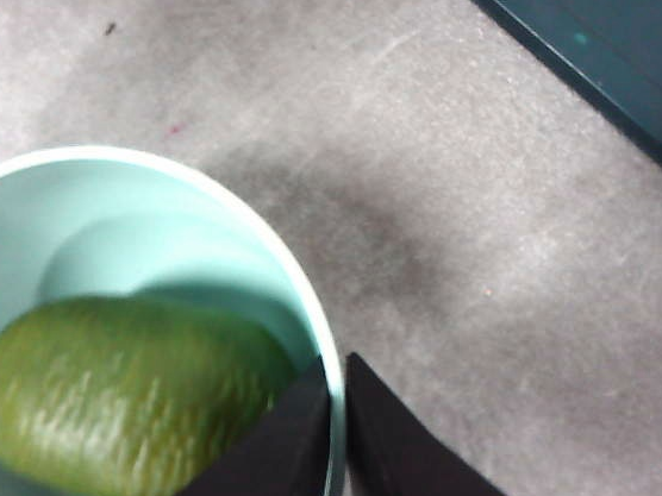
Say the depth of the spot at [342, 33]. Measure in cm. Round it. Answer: 16 centimeters
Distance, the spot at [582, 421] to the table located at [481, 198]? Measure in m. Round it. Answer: 0.07 meters
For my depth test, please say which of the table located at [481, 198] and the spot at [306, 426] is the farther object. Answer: The table located at [481, 198]
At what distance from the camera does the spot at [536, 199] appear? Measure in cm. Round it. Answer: 15 centimeters
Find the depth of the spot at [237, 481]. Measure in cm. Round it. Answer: 7 centimeters
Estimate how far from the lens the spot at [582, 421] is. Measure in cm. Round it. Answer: 14 centimeters
